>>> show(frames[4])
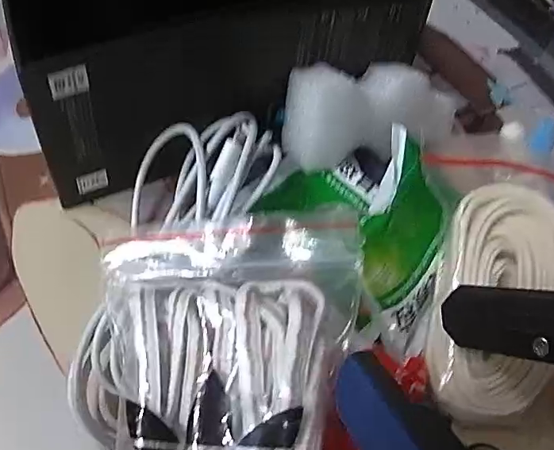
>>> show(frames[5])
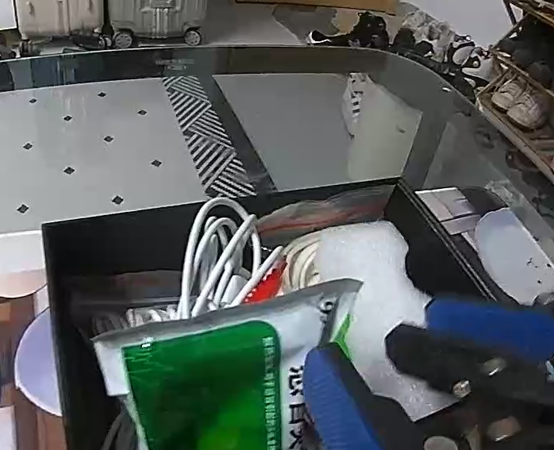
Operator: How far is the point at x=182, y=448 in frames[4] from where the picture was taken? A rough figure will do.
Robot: The camera depth at the point at x=182, y=448 in frames[4] is 11 centimeters.
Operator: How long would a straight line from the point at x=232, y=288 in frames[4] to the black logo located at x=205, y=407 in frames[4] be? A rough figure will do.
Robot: As the crow flies, the point at x=232, y=288 in frames[4] to the black logo located at x=205, y=407 in frames[4] is 3 centimeters.
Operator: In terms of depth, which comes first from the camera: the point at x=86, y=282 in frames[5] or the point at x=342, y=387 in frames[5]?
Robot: For the point at x=86, y=282 in frames[5] versus the point at x=342, y=387 in frames[5], closer to the camera is the point at x=342, y=387 in frames[5].
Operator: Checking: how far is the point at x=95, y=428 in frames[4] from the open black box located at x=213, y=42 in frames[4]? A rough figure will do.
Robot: The distance from the point at x=95, y=428 in frames[4] to the open black box located at x=213, y=42 in frames[4] is 13 centimeters.
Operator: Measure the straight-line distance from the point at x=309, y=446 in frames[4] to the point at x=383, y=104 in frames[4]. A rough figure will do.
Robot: A straight line from the point at x=309, y=446 in frames[4] to the point at x=383, y=104 in frames[4] would be 14 centimeters long.
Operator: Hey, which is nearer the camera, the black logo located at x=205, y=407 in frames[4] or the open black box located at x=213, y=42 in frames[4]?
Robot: The nearer to the camera, of the black logo located at x=205, y=407 in frames[4] and the open black box located at x=213, y=42 in frames[4], is the black logo.
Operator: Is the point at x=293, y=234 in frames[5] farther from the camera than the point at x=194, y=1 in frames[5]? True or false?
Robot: false
